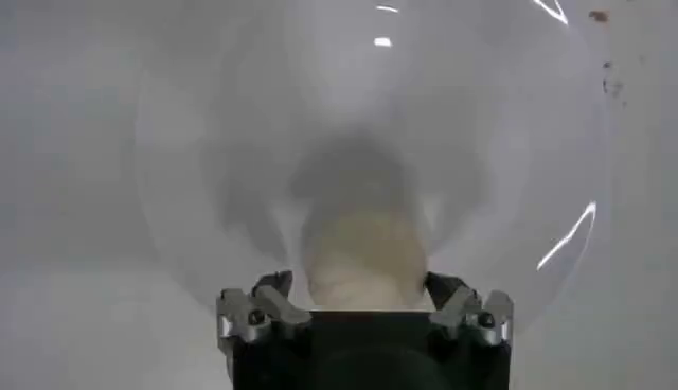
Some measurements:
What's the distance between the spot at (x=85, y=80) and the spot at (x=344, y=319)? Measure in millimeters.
About 251 millimeters, straight-line.
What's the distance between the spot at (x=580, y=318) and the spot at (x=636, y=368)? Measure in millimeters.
About 75 millimeters, straight-line.
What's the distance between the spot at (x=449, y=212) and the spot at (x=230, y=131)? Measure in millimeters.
About 171 millimeters, straight-line.
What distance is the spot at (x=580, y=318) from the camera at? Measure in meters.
Approximately 0.289 meters.
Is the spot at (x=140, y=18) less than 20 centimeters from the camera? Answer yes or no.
no
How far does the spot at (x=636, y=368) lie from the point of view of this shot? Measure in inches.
Around 11.9 inches.
